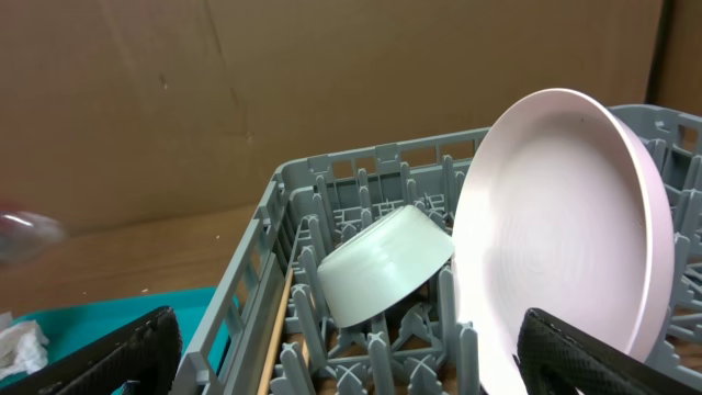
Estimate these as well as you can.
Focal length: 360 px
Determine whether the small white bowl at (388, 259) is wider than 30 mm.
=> yep
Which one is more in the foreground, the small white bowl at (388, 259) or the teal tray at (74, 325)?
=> Closer: the small white bowl
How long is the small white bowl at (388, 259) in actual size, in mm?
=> close to 98 mm
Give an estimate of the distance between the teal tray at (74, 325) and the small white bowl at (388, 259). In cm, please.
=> I get 40 cm.
